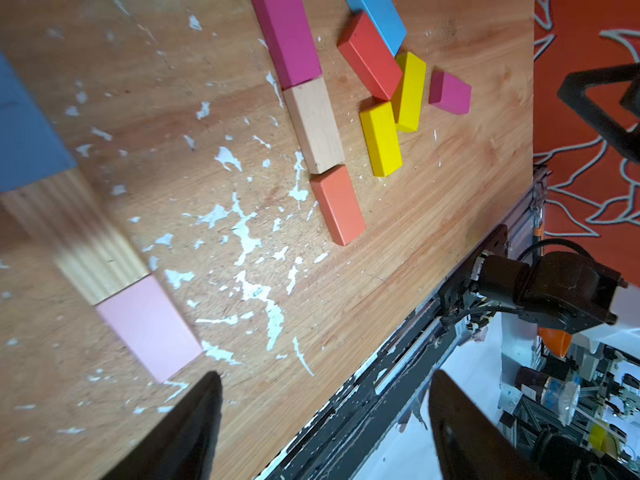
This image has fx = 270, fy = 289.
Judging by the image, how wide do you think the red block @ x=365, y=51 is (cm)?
approximately 3 cm
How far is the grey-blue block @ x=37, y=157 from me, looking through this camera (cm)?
approximately 12 cm
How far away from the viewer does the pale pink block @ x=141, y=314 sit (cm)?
approximately 15 cm
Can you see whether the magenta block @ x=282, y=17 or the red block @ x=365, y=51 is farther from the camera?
the red block
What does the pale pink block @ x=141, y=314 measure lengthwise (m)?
approximately 0.06 m
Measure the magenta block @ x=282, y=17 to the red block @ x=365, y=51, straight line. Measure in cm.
approximately 7 cm
